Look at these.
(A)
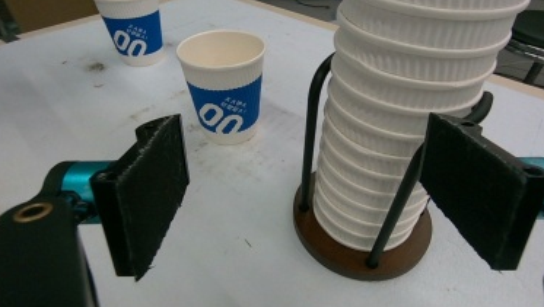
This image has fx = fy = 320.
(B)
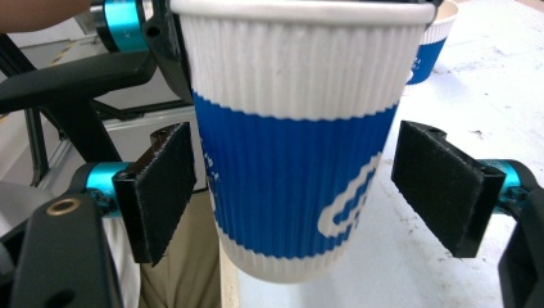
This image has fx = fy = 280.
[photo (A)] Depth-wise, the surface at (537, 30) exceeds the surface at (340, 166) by 0.68 metres.
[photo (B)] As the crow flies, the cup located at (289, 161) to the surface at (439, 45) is 0.29 metres.
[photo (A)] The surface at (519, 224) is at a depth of 0.07 metres.
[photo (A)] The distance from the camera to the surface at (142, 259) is 0.08 metres.
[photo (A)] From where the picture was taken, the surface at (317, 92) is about 0.18 metres away.
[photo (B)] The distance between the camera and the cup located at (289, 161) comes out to 0.08 metres.
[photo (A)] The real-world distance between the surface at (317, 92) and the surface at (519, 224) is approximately 0.13 metres.
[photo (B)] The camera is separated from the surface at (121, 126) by 1.53 metres.
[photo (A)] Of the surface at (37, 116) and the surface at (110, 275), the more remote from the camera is the surface at (37, 116).
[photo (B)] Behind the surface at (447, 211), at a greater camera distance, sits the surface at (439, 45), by 0.21 metres.
